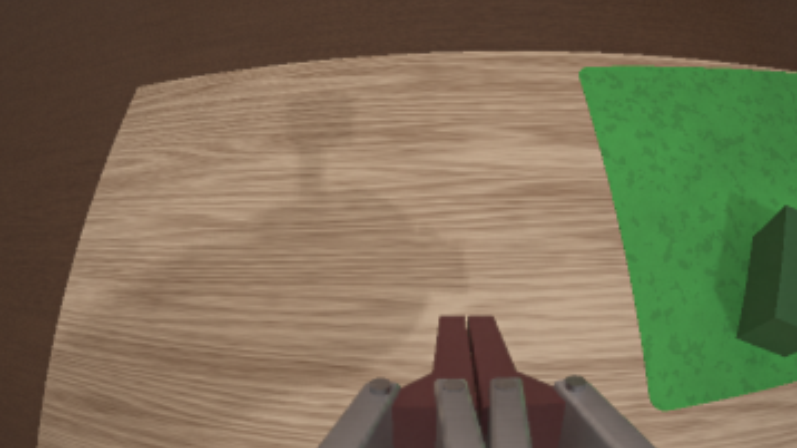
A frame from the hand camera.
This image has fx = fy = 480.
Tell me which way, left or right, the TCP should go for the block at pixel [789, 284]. Right
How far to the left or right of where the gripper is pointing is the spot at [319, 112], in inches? 3.4 inches left
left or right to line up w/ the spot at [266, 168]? Left
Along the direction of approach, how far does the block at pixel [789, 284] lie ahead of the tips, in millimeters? 54 millimeters
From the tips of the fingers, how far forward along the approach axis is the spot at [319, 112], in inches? 7.8 inches
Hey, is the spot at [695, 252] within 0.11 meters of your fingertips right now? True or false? False
